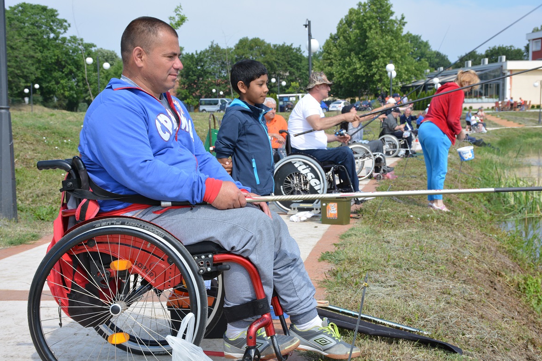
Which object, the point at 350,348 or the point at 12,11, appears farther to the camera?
the point at 12,11

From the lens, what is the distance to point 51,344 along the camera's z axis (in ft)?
8.31

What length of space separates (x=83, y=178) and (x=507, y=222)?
7.37 m

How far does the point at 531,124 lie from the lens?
36238 millimetres

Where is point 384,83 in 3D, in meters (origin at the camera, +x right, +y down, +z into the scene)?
(10.65, -9.09, 48.00)

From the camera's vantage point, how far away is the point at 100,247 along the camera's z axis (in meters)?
2.16

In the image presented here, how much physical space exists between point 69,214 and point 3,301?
1.52 meters

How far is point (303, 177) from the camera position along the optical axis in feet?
20.4

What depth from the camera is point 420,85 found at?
294 inches

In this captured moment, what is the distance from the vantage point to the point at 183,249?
2068mm

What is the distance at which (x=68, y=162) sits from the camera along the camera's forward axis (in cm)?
226

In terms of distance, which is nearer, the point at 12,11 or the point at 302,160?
the point at 302,160

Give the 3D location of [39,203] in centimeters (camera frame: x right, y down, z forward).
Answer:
(-295, 30, 658)

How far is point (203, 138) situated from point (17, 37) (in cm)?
4604

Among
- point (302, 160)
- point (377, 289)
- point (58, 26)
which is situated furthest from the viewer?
point (58, 26)

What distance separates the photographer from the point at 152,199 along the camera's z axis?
7.39ft

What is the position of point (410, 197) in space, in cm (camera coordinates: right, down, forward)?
(203, 24, 750)

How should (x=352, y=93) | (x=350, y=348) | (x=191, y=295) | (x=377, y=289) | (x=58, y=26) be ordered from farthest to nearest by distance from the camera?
(x=58, y=26) → (x=352, y=93) → (x=377, y=289) → (x=350, y=348) → (x=191, y=295)

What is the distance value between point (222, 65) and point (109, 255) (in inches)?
2023

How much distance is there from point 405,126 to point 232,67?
10.0m

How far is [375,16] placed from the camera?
158 ft

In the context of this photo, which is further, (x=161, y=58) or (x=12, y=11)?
(x=12, y=11)

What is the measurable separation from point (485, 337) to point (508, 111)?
46677 millimetres
